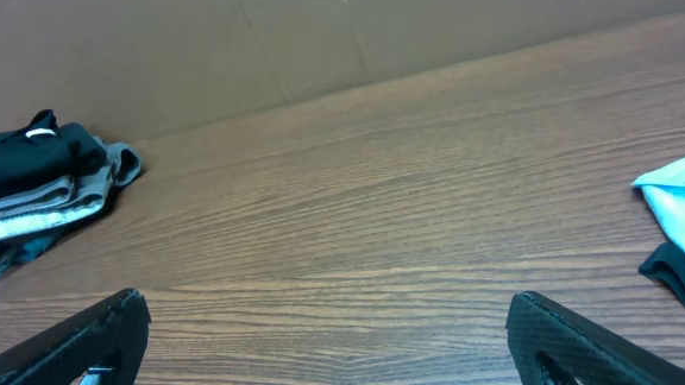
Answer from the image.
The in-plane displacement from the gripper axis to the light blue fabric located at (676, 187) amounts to 0.248 m right and 0.054 m down.
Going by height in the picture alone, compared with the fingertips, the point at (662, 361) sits lower.
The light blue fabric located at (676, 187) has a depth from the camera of 0.273 m.
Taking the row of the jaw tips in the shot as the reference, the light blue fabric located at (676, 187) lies above it.
